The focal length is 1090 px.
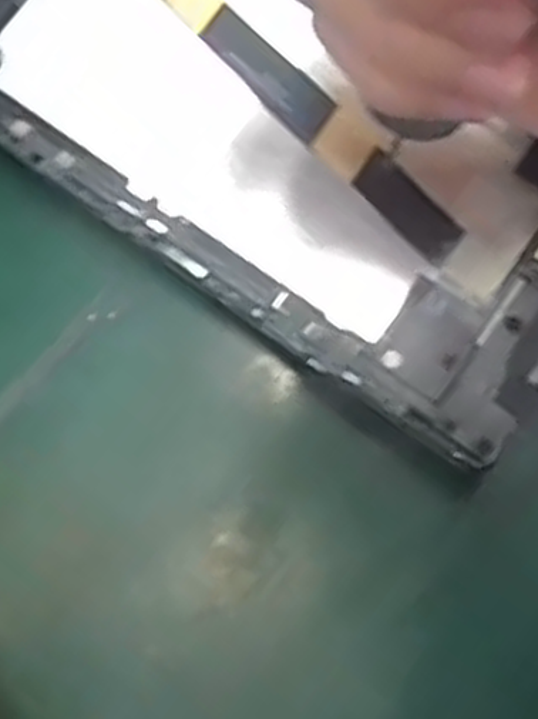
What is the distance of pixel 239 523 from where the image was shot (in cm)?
33.9

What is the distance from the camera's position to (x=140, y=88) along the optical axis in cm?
30.6

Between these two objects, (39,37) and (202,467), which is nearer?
(39,37)

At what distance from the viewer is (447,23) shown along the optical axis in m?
0.194

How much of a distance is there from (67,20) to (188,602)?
0.574ft

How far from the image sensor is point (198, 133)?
0.303m

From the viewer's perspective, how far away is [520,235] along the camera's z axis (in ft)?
0.976

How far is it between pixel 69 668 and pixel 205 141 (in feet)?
0.509

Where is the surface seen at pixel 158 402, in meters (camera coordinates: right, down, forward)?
(-0.034, 0.013, 0.340)

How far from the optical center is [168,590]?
0.334 meters

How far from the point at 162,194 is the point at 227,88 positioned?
3.6cm

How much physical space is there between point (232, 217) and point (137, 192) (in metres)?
0.028

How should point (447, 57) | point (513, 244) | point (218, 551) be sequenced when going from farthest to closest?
point (218, 551)
point (513, 244)
point (447, 57)

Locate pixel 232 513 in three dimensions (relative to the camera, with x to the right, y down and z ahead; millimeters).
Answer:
(-11, 46, 339)

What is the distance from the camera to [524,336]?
0.299 m

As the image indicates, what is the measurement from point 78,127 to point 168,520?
12.1 centimetres

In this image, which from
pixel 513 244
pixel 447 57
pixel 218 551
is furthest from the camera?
pixel 218 551

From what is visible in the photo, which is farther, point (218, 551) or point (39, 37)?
point (218, 551)

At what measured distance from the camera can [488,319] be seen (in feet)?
0.980

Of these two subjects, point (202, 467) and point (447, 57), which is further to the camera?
point (202, 467)

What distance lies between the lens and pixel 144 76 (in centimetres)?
30.6

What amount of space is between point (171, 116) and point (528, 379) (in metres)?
0.123

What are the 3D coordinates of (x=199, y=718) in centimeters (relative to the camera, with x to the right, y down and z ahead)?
(-2.0, 10.3, 32.7)
